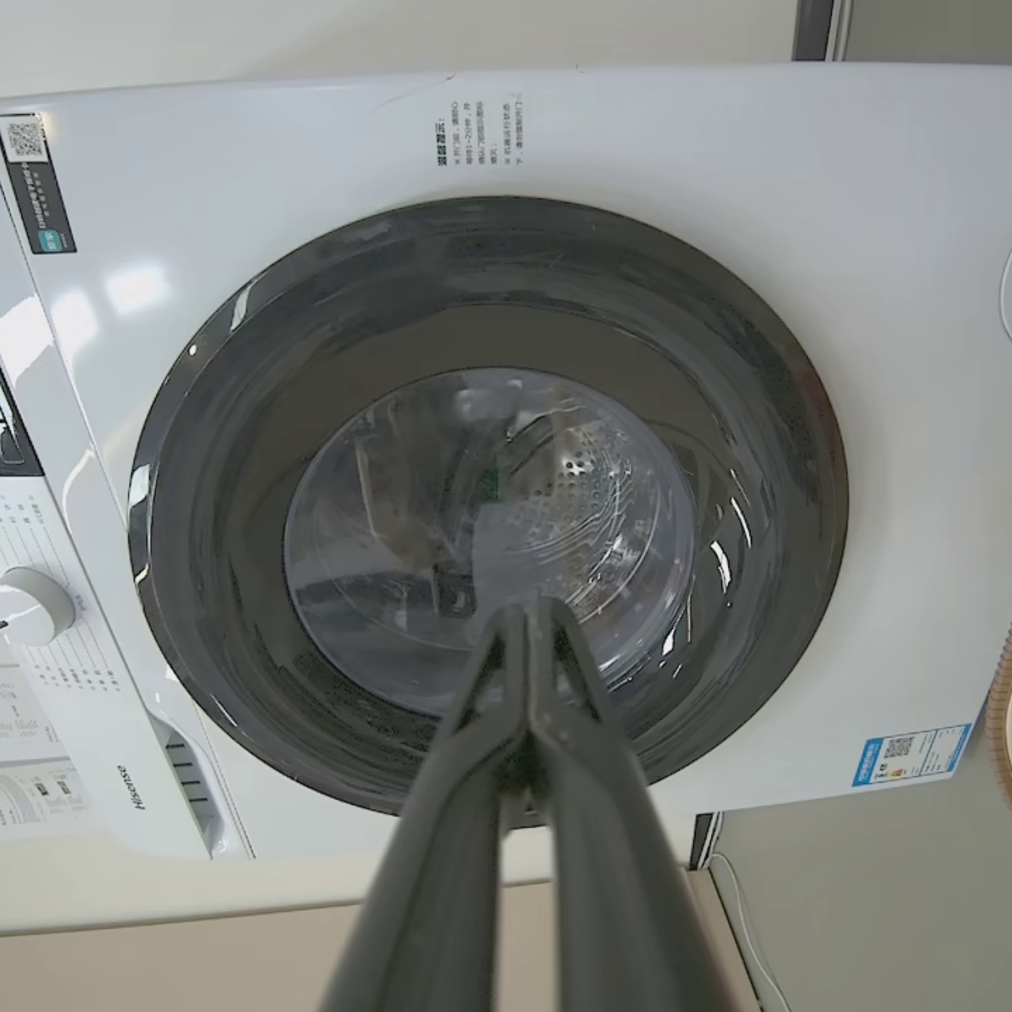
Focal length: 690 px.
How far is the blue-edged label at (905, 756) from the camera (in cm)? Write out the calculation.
Physical size ≈ 9.2 cm
Edges: (859, 764), (963, 747)
Size in pixels = sqrt((963 - 859)^2 + (764 - 747)^2) = 105 px
Distance from the camera = focal length * physical size / size in pixels = 690 * 9.2 / 105 = 60.5 cm
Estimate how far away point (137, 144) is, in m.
0.337
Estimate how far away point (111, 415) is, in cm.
41.2
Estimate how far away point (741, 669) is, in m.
0.519
